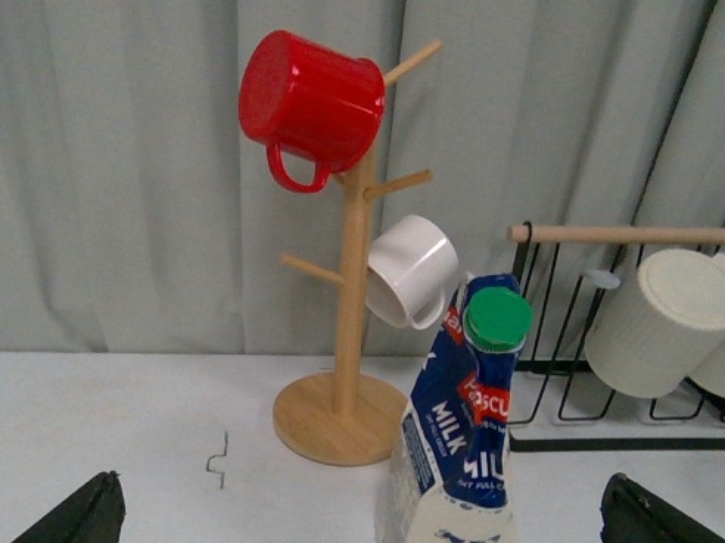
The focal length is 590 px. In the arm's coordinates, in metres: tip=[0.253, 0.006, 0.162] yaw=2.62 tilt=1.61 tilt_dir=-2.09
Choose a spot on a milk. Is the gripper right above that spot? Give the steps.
Milk: pixel (457, 473)
Going straight down, the gripper lands: below the image
Gap right in the image ~ 0.080 m
Gap up in the image ~ 0.164 m
Image right, in the arm's axes = (cos(yaw), sin(yaw)) = (cos(2.62), sin(2.62)) = (-0.867, 0.498)
Image up, in the arm's axes = (-sin(yaw), cos(yaw)) = (-0.498, -0.867)
Move = gap right * image right + gap up * image up = 0.080 * (-0.867, 0.498) + 0.164 * (-0.498, -0.867) = (-0.151, -0.102) m
Goal = tip + move = (0.253, 0.006) + (-0.151, -0.102) = (0.102, -0.096) m
Length of the move = sqrt((-0.151)**2 + (-0.102)**2) = 0.182 m
Lined up (within 0.02 m)? 0.182 >= 0.02, so no
